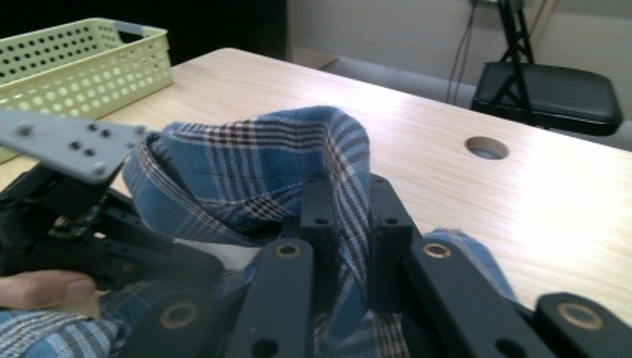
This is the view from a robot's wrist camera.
Query: Estimate the distance between the camera and the point at [435, 290]. [cm] A rough figure will do.
Result: 6 cm
Query: Roughly how far is the point at [137, 46] from the point at [32, 224] in the actual scene (cm)? A rough figure will do.
Result: 39 cm
Query: Is the point at [434, 36] more distant from the camera than 330 cm? (Y/N)
Result: N
Query: Quick one: depth of the point at [32, 224] (cm)? A rough figure will do.
Result: 17 cm
Query: I wonder if the point at [70, 209] is further away from the camera than the point at [507, 193]. (Y/N)
Result: N
